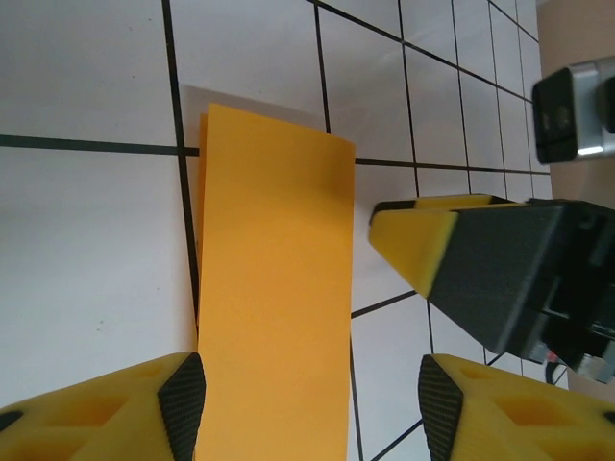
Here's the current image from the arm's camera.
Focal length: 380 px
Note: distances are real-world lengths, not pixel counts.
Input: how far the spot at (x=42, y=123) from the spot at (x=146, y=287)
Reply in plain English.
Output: I get 7.2 centimetres.
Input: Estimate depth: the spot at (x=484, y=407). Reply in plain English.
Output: The spot at (x=484, y=407) sits about 6.5 centimetres away.
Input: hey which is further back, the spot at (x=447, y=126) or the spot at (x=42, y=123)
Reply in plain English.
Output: That would be the spot at (x=447, y=126).
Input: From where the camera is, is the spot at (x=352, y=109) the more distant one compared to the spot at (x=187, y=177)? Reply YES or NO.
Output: YES
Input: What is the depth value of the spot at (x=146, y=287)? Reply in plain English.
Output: 15.7 centimetres, roughly.
